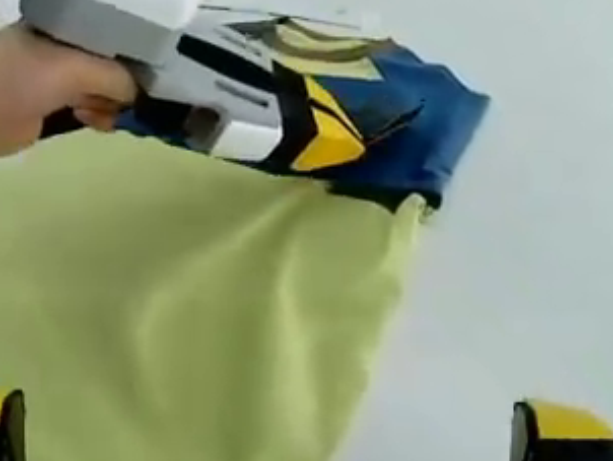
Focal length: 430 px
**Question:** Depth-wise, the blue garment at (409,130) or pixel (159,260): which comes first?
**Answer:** pixel (159,260)

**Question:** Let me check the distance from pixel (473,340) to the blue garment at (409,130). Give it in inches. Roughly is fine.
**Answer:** 6 in

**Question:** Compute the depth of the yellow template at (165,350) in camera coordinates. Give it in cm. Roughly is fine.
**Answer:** 19 cm

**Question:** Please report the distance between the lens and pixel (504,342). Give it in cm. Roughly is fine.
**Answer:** 19 cm

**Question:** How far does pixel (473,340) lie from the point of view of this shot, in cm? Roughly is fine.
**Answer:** 19 cm

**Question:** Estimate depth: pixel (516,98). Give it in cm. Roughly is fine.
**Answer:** 33 cm

